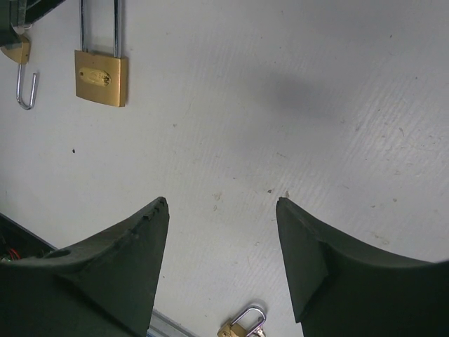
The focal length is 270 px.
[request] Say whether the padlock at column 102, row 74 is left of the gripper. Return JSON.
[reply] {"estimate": true}
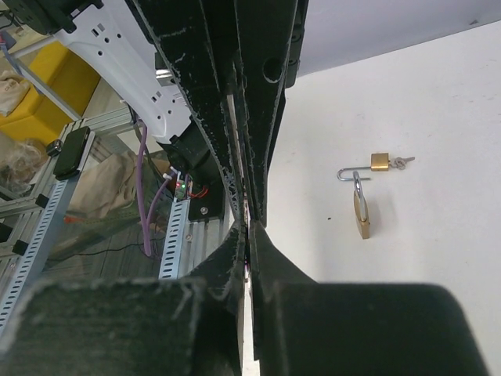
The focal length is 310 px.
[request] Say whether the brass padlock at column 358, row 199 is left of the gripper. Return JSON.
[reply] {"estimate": false}
